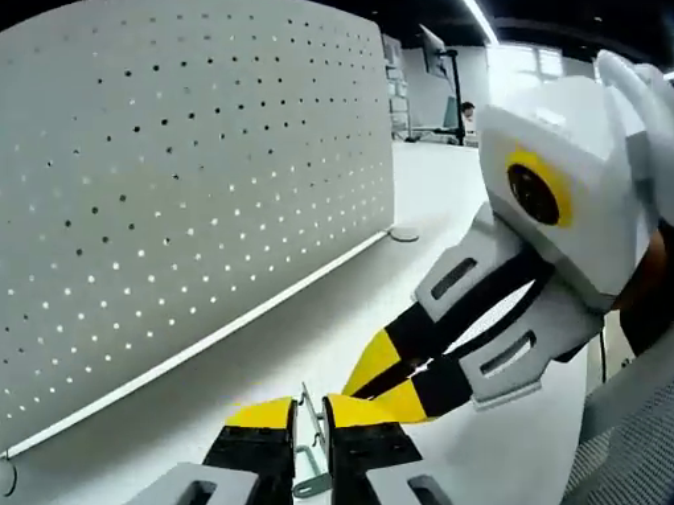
- Distance (the point at <438, 272>, the point at <136, 204>) (cm): 22.3
- nearest pick (the point at <263, 235>, the point at <340, 152>): point at <263, 235>
- line length the point at <263, 235> to the point at <340, 152> (cm): 15.2
- the point at <438, 272> depth estimate (cm): 13.2
- the point at <200, 123> distance to camera (cm): 20.5
